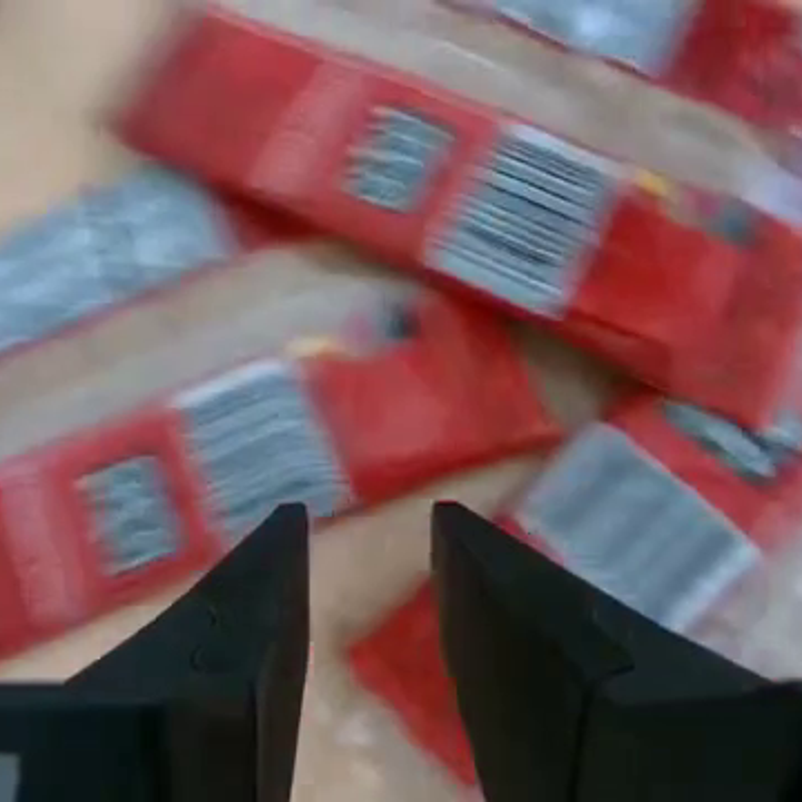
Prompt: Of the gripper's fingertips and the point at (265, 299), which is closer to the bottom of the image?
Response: the gripper's fingertips

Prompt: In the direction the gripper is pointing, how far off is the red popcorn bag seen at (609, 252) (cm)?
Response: 5.8 cm

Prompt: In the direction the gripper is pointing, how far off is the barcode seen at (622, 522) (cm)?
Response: 3.1 cm

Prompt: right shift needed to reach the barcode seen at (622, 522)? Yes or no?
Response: yes

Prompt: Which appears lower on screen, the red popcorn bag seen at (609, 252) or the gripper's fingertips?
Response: the gripper's fingertips

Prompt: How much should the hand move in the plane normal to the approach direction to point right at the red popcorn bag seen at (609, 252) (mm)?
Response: right: 53 mm; up: 33 mm

